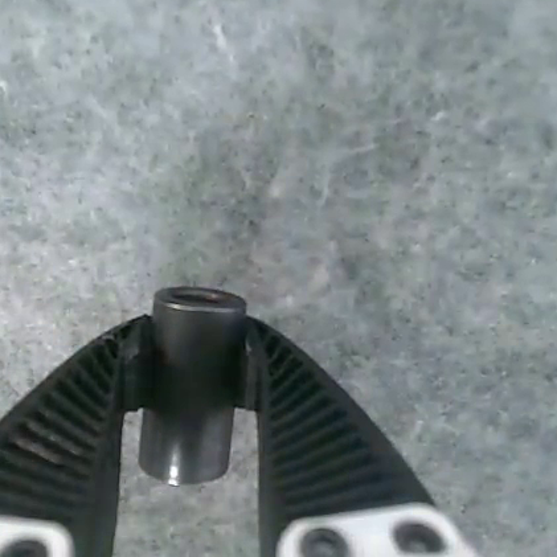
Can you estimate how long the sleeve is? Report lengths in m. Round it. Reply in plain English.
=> About 0.04 meters, I think.
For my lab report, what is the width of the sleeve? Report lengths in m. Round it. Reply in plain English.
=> roughly 0.02 meters
